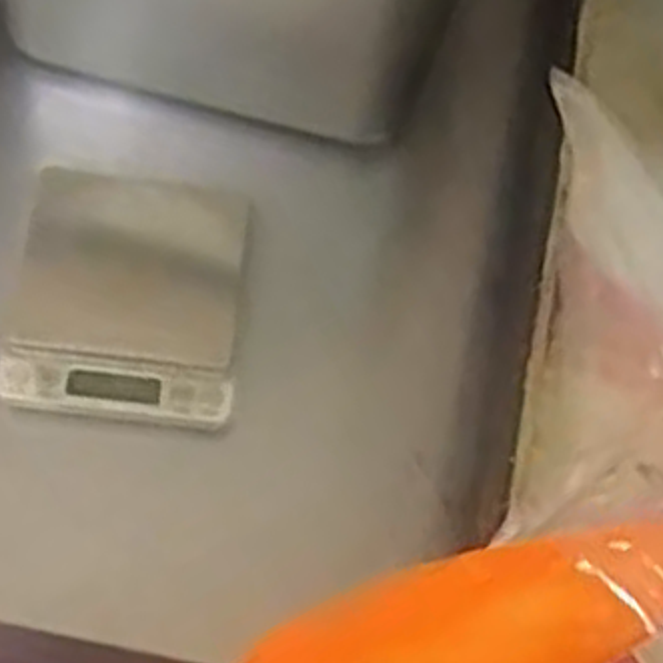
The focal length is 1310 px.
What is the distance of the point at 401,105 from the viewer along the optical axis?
667 mm

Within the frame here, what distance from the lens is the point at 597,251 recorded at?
54.9 cm

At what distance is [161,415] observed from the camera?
0.57 meters

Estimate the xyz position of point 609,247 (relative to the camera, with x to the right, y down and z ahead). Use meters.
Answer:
(0.111, -0.033, 0.548)

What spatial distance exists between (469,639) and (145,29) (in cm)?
39.3

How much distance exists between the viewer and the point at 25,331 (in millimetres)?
582

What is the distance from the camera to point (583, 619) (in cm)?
39.7

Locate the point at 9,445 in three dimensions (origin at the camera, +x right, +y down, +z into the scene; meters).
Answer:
(-0.141, 0.050, 0.564)

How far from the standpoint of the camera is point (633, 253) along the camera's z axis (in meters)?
0.55

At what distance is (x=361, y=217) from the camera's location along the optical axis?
69.1 centimetres

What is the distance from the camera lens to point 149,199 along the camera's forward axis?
62.0 centimetres

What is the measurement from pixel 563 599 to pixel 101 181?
0.33 m

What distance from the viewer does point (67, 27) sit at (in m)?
0.66

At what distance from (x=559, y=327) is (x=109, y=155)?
241 mm

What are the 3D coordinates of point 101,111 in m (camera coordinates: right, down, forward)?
(-0.116, -0.110, 0.666)
